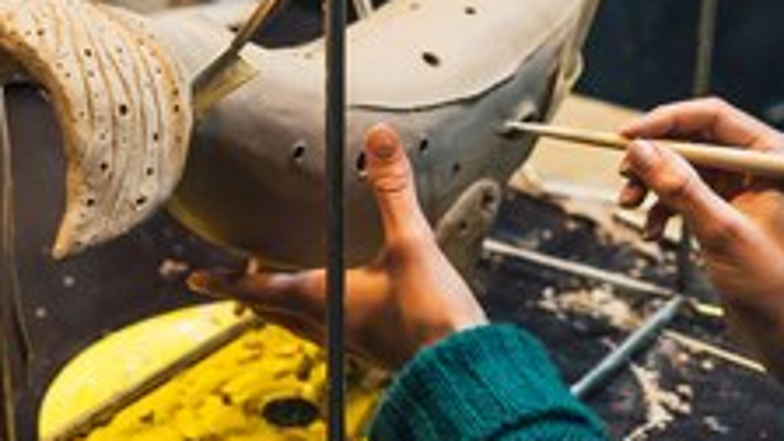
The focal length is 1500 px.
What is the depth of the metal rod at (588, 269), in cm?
99.6
